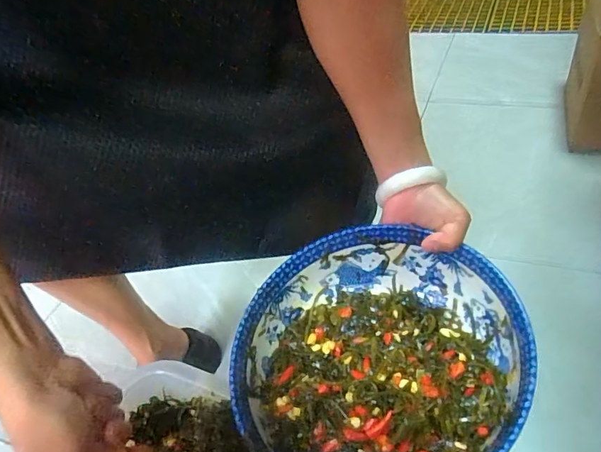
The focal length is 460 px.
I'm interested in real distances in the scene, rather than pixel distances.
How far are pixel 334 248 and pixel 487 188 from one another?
99.9 cm

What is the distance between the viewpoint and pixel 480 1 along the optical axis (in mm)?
1893

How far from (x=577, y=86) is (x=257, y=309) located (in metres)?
1.010

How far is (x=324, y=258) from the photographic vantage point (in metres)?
0.458

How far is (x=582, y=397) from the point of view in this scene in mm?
704

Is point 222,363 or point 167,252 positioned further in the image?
point 222,363

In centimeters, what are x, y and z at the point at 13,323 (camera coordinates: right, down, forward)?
(-19.1, 6.7, 31.3)

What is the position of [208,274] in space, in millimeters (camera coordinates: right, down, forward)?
(-190, 108, 971)

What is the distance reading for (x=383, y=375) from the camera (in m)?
0.386

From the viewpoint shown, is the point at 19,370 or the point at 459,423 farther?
the point at 459,423

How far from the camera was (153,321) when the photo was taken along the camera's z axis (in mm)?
719

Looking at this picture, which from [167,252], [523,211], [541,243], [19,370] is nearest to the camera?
[19,370]

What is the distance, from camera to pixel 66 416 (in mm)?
306

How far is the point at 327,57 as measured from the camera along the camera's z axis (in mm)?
407

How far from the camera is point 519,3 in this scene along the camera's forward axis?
68.88 inches

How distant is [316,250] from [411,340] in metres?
0.125

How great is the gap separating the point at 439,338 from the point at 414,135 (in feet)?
0.614

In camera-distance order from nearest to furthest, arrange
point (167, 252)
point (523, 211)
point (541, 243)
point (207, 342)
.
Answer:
point (167, 252) < point (207, 342) < point (541, 243) < point (523, 211)

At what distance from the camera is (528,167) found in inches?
48.67

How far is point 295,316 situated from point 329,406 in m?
0.112

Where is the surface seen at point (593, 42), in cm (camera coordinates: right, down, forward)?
(63.8, -39.2, 100.1)

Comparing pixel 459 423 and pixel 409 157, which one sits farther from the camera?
pixel 409 157

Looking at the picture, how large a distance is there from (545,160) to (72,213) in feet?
3.790
